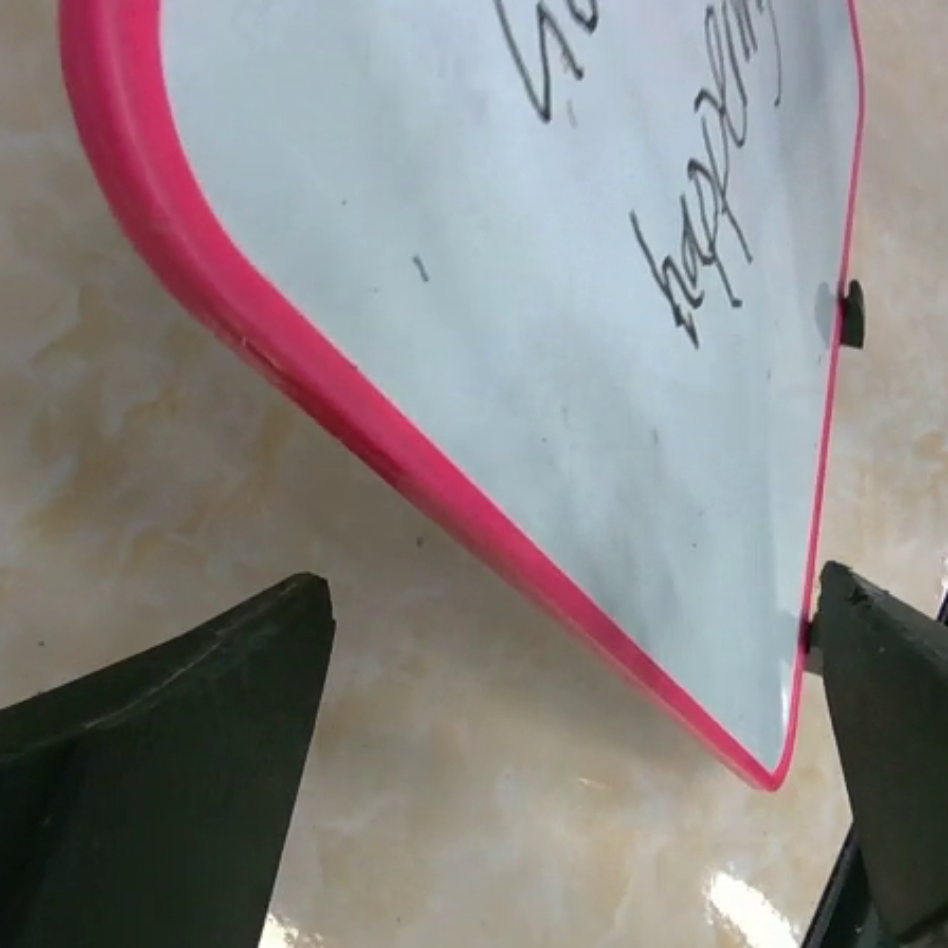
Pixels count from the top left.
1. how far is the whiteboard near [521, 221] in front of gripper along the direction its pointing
28 millimeters
